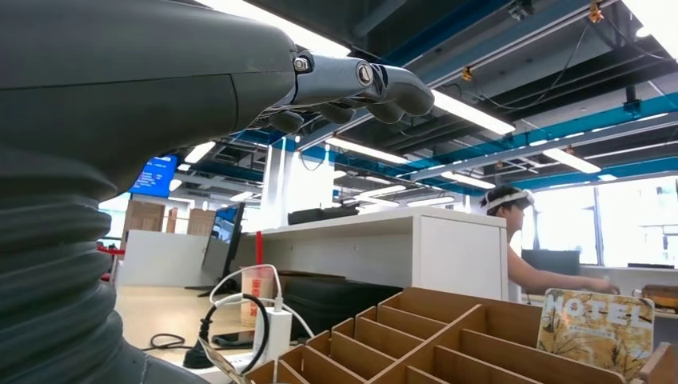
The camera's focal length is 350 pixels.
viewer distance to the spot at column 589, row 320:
17.6 centimeters
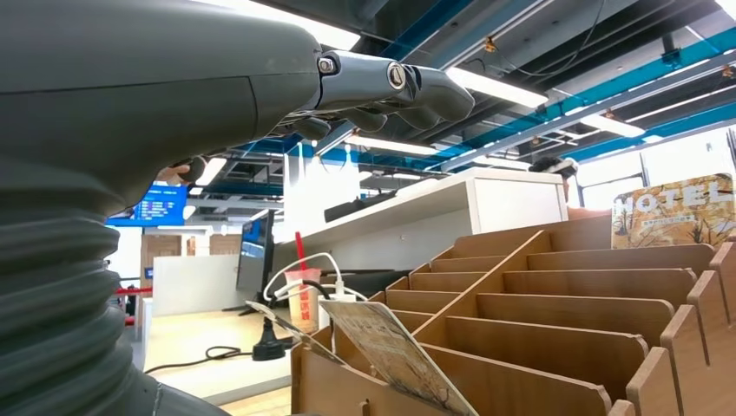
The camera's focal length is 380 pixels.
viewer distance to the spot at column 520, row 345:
16.3 centimeters
